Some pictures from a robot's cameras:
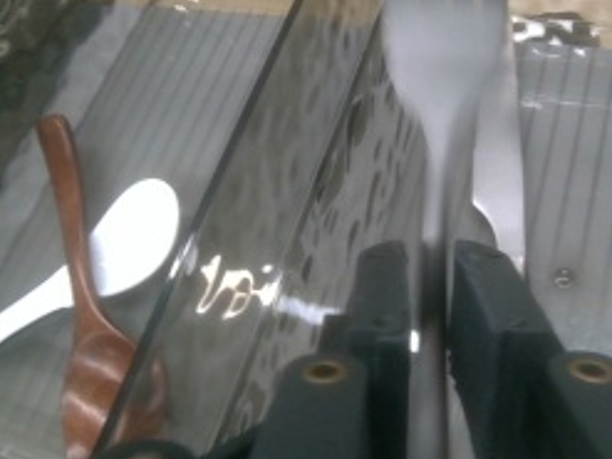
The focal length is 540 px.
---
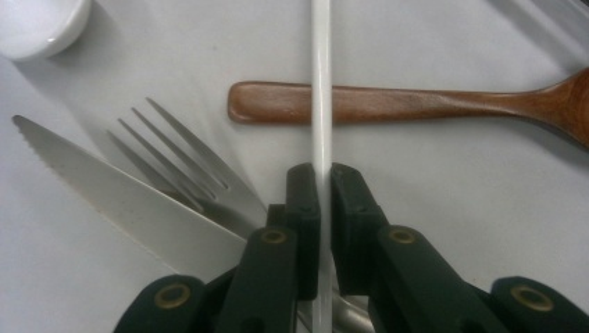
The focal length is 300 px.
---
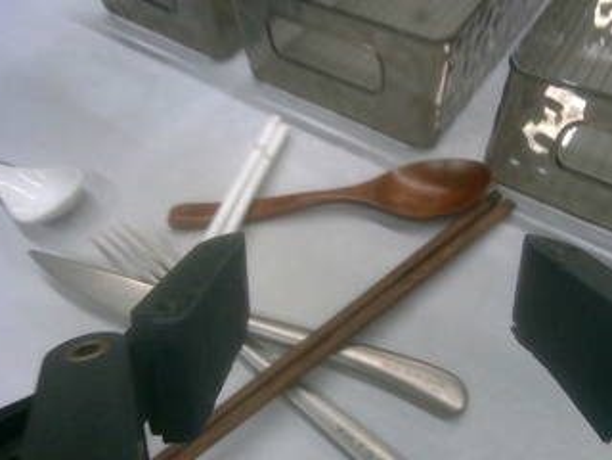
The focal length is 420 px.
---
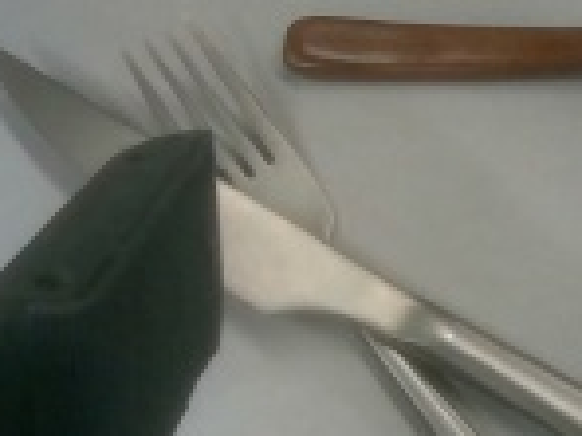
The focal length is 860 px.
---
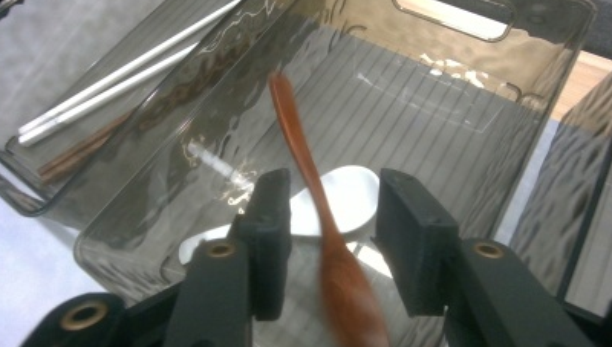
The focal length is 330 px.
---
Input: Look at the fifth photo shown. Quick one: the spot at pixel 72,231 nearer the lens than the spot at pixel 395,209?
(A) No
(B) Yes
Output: A
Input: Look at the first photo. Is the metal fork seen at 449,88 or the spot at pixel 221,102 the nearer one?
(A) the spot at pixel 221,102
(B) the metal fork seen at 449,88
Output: B
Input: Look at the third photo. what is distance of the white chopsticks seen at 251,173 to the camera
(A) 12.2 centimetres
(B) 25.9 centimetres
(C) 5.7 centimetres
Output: B
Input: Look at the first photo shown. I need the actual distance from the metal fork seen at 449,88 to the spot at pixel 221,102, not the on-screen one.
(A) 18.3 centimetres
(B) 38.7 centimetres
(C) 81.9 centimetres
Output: A
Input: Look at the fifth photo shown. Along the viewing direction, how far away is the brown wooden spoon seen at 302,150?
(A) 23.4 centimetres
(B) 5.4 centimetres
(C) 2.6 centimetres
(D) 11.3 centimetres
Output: A
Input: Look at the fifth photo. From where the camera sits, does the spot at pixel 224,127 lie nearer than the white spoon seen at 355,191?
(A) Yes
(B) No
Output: B
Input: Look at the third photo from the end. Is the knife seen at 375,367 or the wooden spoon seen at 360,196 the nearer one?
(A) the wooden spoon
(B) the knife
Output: B
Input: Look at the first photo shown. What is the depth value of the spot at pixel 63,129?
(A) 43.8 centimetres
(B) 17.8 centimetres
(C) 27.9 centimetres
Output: C
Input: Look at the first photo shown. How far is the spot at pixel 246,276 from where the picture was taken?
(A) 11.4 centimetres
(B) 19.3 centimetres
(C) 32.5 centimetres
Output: B
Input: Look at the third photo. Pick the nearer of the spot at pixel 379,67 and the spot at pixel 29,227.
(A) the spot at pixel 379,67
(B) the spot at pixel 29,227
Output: A
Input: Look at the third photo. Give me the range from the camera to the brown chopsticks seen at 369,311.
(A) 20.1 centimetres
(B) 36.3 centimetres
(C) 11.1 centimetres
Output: A
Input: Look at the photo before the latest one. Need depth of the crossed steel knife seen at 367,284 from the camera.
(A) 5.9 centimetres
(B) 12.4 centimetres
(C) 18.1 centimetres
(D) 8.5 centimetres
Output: C
